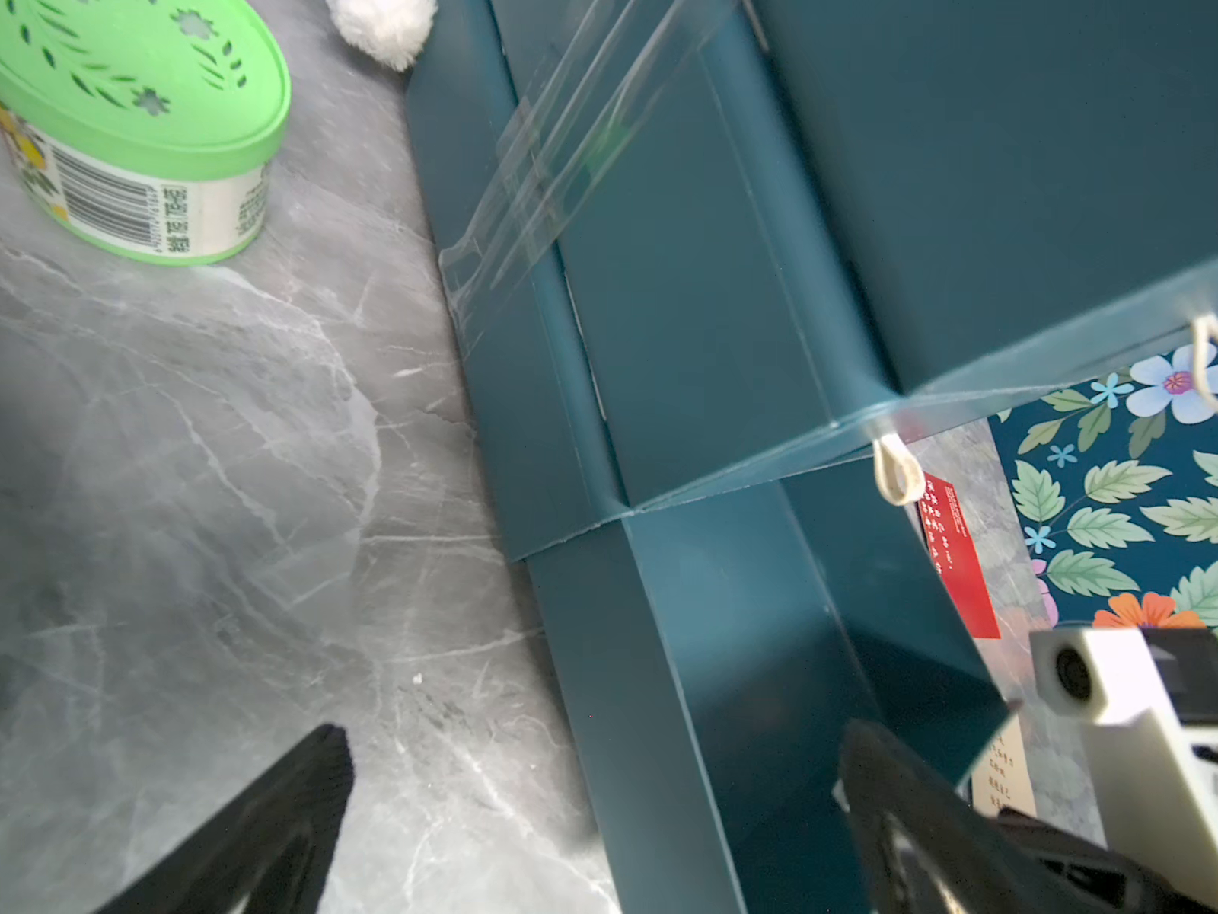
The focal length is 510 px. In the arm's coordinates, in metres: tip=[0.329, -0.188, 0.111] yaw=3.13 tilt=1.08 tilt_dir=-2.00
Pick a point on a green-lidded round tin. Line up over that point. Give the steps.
Green-lidded round tin: at (141, 93)
Going straight down, the gripper lands at: (425, 744)
Error right in the picture ≈ -0.115 m
Error up in the picture ≈ 0.140 m
Picture right, in the arm's axes = (cos(yaw), sin(yaw)) = (cos(3.13), sin(3.13)) = (-1.000, 0.012)
Picture up, in the arm's axes = (-sin(yaw), cos(yaw)) = (-0.012, -1.000)
Move = error right × picture right + error up × picture up = -0.115 × (-1.000, 0.012) + 0.140 × (-0.012, -1.000) = (0.113, -0.141) m
Target = tip + move = (0.329, -0.188) + (0.113, -0.141) = (0.442, -0.329) m
Length of the move = √(0.113² + (-0.141)²) = 0.181 m
Lined up already (within 0.02 m)? 0.181 ≥ 0.02, so no
